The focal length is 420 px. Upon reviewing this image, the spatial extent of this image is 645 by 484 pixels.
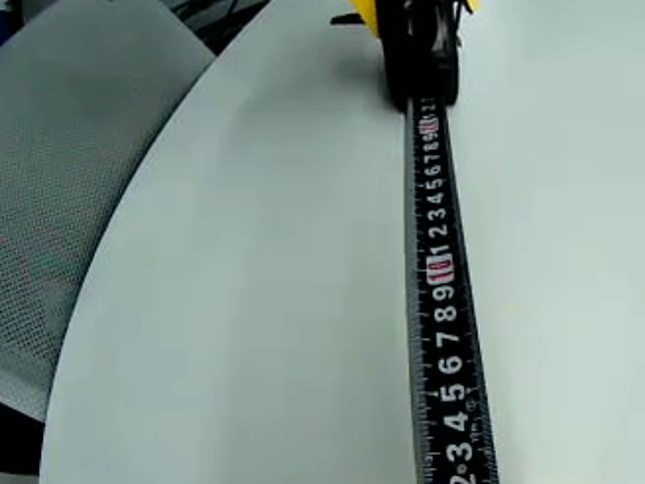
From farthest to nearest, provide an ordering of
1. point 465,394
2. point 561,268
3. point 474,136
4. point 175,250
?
point 175,250
point 474,136
point 561,268
point 465,394

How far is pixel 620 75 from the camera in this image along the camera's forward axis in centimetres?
22.7

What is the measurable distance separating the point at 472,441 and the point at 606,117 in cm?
20.7

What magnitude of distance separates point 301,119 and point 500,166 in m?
0.147

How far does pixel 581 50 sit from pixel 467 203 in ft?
0.661

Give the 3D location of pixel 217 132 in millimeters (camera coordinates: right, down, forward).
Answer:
(-88, -88, 323)

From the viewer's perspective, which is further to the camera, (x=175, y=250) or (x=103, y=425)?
(x=175, y=250)

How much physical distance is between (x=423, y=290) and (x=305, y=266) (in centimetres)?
6.3

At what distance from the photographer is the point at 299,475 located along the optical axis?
0.442 ft

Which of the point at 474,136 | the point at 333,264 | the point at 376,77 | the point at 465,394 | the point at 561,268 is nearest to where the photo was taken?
the point at 465,394

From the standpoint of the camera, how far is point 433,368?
12.8 centimetres

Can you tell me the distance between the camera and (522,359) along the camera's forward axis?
13.1 cm

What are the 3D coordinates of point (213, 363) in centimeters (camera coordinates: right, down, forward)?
(-5.2, 5.1, 18.1)

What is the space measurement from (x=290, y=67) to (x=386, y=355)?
0.300 meters

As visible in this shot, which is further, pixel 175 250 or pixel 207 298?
pixel 175 250

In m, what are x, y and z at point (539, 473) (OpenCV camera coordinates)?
(0.066, 0.073, 0.104)

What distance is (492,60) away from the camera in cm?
27.3

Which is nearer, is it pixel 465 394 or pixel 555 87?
pixel 465 394

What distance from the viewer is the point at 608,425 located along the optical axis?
10.4cm

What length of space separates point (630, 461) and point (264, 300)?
0.538 ft

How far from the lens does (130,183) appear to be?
33.0cm

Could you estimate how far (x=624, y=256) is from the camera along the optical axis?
14.1cm

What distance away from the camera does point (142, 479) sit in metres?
0.158
